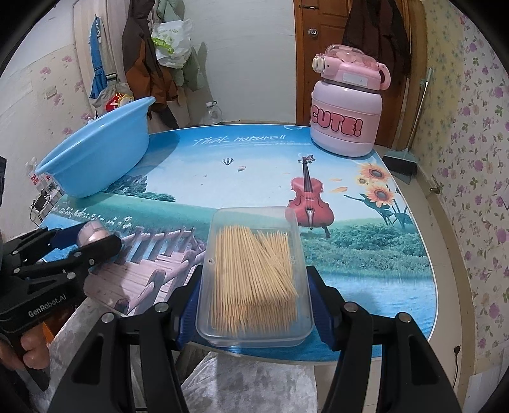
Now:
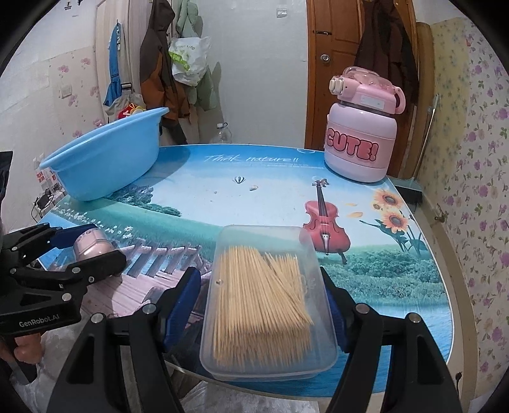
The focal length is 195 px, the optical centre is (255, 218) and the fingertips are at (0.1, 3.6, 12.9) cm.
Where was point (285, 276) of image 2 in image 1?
[275, 252]
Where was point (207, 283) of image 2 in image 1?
[202, 262]
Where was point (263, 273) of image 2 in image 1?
[254, 250]
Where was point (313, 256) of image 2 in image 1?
[295, 231]
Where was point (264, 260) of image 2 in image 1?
[256, 238]
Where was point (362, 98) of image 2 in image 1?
[344, 76]
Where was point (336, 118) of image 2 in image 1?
[320, 96]
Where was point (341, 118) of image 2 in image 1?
[324, 95]
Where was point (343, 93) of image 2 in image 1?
[325, 71]
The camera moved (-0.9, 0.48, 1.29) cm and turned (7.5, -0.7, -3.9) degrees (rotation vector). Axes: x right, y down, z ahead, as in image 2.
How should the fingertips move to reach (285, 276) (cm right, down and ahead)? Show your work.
Same point in image 1: (275, 252)
Lens distortion: too large to triangulate
Depth ≈ 11.2 cm
Right of the camera ≈ 1.8 cm
Down from the camera ≈ 3.5 cm
From the fingertips = (right, down, depth) − fingertips = (1.8, 3.5, 11.2) − (0.1, 3.6, 12.9) = (1.7, -0.1, -1.7) cm
Would closing now pinch that exact spot? yes
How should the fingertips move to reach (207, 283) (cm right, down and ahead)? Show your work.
Same point in image 1: (202, 262)
Lens distortion: small
Without the rotation = (202, 262) rotated by (-7.5, 0.7, 3.9) degrees = (199, 286)
Shift in x = 199 − 207 = -8 px, too small to triangulate
Depth ≈ 13.0 cm
Right of the camera ≈ -3.4 cm
Down from the camera ≈ 4.6 cm
From the fingertips = (right, down, depth) − fingertips = (-3.4, 4.6, 13.0) − (0.1, 3.6, 12.9) = (-3.5, 1.0, 0.1) cm
Would closing now pinch that exact spot? maybe
